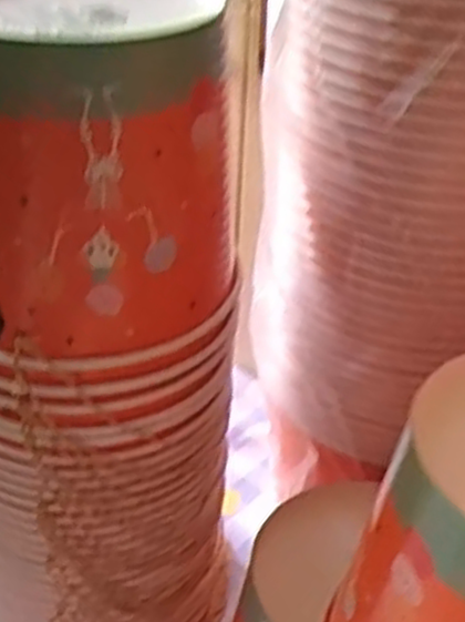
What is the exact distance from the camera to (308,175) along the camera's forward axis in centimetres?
42.9

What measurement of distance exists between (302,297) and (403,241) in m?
0.074

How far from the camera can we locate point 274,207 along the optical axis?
47.7 cm

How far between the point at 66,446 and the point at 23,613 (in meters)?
0.137

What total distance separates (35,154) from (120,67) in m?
0.046

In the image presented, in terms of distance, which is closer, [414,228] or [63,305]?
[63,305]

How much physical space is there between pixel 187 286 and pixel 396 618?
16.5cm

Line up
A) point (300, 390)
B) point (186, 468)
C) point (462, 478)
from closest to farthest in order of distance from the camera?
point (462, 478) → point (186, 468) → point (300, 390)

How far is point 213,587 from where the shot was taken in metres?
0.508

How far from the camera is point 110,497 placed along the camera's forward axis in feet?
1.331

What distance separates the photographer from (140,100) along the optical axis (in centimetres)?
32.5

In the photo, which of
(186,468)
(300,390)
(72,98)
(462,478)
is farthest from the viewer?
(300,390)

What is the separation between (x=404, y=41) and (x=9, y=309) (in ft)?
0.656

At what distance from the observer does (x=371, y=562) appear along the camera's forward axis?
323 mm

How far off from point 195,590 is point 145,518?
0.091 meters

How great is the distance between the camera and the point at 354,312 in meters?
0.441

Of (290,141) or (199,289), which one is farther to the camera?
(290,141)

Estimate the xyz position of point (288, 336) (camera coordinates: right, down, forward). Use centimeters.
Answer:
(3.2, 1.5, 48.2)

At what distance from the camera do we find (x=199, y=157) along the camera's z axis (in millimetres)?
354

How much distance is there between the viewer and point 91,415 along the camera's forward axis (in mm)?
375

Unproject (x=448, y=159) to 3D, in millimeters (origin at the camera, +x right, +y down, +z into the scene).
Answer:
(92, -65, 374)

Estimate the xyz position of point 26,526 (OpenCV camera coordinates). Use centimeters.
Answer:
(-10.5, 10.9, 41.1)

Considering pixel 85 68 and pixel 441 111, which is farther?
pixel 441 111
